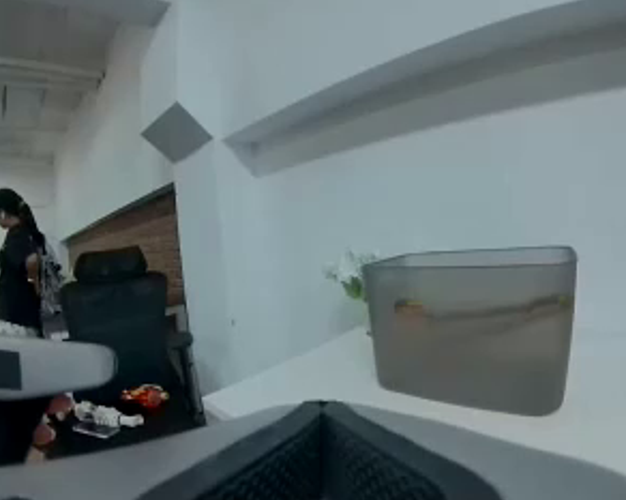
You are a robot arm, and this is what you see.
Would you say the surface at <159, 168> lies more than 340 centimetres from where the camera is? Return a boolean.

False

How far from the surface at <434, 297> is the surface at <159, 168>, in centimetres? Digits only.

175.5

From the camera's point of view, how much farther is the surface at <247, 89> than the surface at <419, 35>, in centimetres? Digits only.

43.4

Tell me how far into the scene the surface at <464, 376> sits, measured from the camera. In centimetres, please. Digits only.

46.7

